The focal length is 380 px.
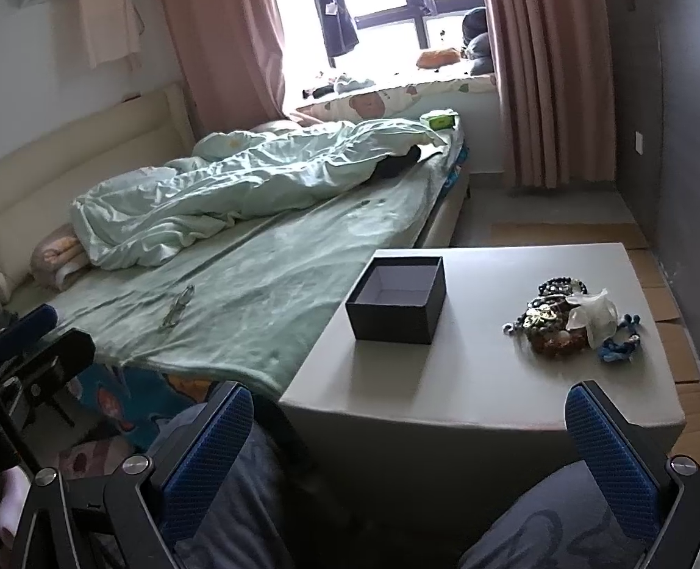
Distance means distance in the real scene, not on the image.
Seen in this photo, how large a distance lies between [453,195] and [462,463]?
1219 millimetres

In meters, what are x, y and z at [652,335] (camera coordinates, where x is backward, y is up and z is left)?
(-0.328, -0.062, -0.344)

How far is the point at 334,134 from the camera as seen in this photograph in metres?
1.501

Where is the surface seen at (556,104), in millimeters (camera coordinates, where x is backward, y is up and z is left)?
(-1444, 868, -954)

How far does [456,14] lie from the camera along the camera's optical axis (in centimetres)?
218.9

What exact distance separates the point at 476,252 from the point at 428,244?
1.555 ft

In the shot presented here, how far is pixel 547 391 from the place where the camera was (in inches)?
13.09

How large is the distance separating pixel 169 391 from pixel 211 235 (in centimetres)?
59.1

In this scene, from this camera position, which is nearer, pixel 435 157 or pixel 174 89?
pixel 435 157

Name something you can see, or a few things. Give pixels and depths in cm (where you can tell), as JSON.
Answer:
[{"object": "bench", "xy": [480, 382], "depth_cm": 37.4}, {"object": "open dark box", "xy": [396, 299]}]

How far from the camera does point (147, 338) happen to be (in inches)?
25.32

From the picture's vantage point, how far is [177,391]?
22.00 inches

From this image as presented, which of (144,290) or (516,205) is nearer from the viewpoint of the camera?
(144,290)

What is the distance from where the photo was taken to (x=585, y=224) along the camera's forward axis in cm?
139.8

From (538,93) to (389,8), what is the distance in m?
1.637

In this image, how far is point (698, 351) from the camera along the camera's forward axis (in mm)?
671

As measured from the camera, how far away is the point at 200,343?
0.583 metres

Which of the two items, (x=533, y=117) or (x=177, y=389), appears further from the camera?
(x=533, y=117)
